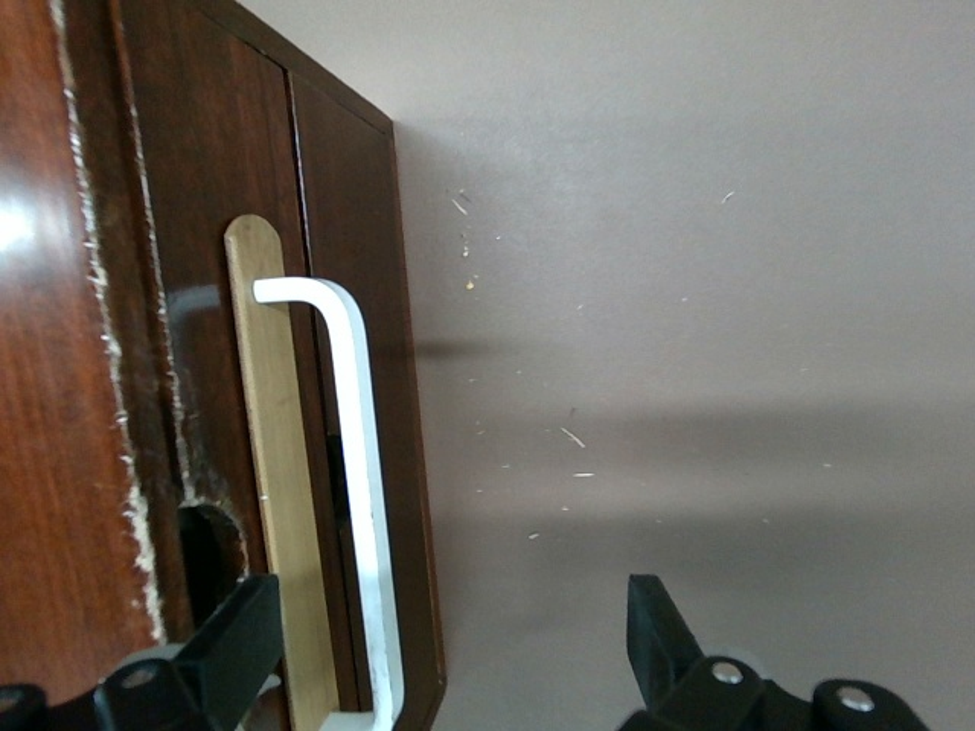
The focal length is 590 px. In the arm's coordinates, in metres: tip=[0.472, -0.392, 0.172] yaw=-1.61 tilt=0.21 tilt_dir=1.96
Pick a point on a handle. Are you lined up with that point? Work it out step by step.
Handle: pixel (337, 305)
Where the gripper would land: (533, 427)
Offset right in the picture: about -0.041 m
Offset up in the picture: about 0.078 m
Picture right, in the arm's axes = (cos(yaw), sin(yaw)) = (cos(-1.61), sin(-1.61)) = (-0.039, -0.999)
Picture up, in the arm's axes = (-sin(yaw), cos(yaw)) = (0.999, -0.039)
Move = offset right * picture right + offset up * picture up = -0.041 * (-0.039, -0.999) + 0.078 * (0.999, -0.039) = (0.080, 0.038) m
New position = tip + move = (0.472, -0.392) + (0.080, 0.038) = (0.552, -0.354) m
Length of the move = sqrt(0.080^2 + 0.038^2) = 0.089 m
Lined up (within 0.02 m)? 0.089 >= 0.02, so no
